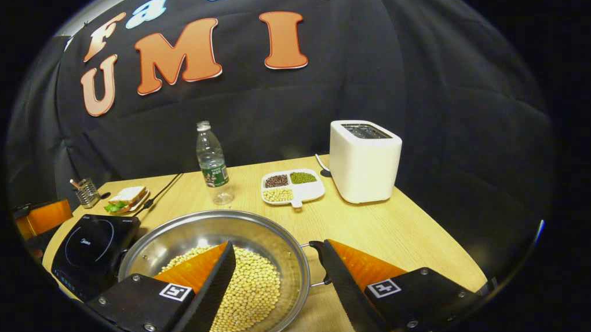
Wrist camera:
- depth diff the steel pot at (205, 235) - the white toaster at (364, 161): -6cm
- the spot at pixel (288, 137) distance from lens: 72cm
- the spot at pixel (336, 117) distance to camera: 71cm
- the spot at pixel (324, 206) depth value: 41cm
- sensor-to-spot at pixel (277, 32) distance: 52cm
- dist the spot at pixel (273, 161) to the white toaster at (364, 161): 45cm
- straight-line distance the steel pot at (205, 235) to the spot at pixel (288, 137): 52cm
